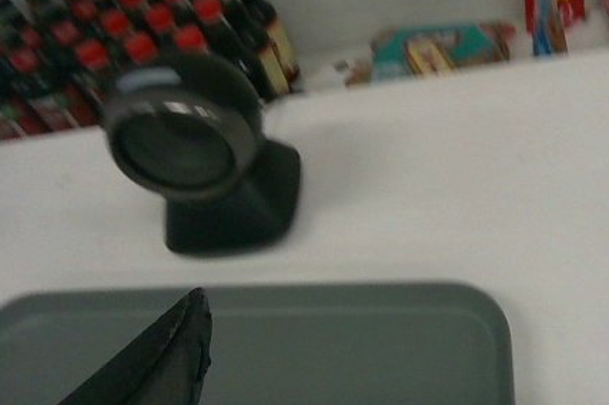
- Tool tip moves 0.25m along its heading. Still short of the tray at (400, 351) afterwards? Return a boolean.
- false
